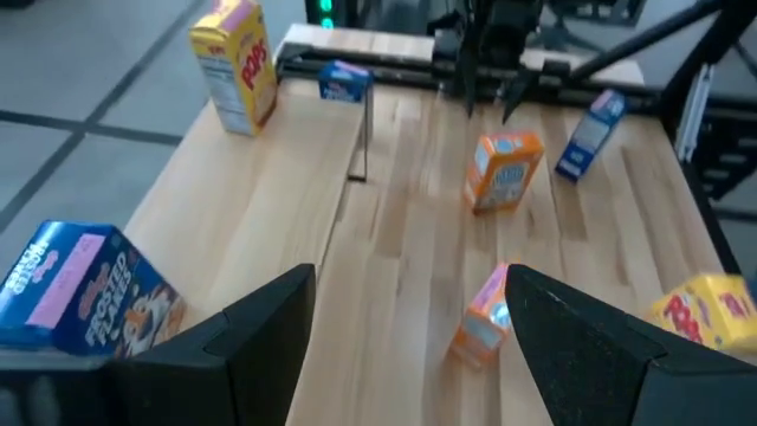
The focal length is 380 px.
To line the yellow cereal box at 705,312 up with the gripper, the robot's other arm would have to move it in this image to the left.
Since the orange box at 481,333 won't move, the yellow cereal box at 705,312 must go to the left in the image to meet it.
